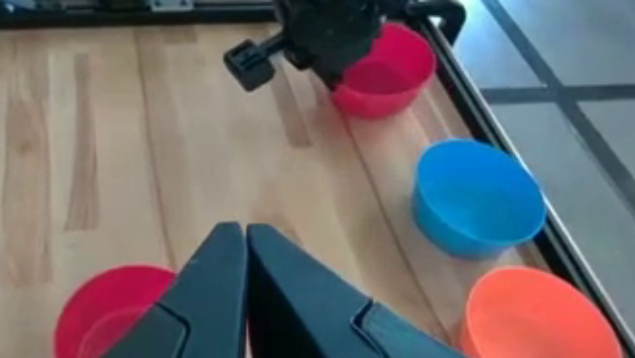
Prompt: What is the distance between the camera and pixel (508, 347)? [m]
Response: ~0.559 meters

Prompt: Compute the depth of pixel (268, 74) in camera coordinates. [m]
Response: ~0.595 meters

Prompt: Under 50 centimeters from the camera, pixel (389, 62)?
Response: no

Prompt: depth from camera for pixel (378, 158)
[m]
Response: ~0.671 meters

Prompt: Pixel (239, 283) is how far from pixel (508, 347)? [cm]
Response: ~51.8 centimeters

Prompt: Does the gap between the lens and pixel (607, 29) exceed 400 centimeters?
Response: no

